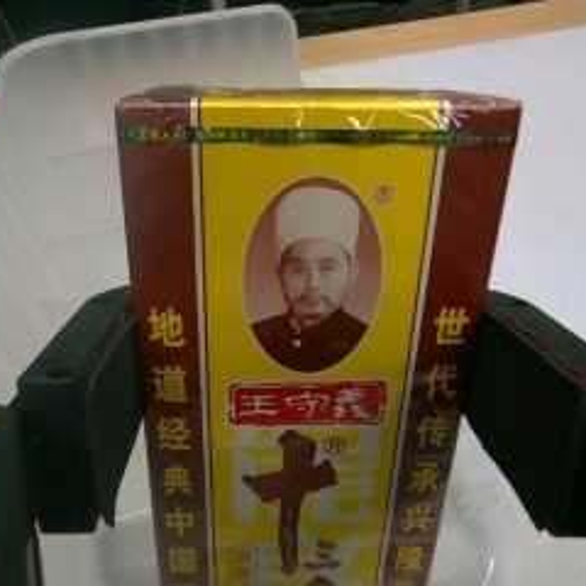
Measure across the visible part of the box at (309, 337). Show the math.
Real size ≈ 5.3 cm
Opposite edges: (141, 334), (475, 340)
Apparent size = √((475 − 141)² + (340 − 334)²) = 334 px
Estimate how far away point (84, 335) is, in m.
0.077
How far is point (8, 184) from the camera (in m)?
0.173
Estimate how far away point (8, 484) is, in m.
0.055
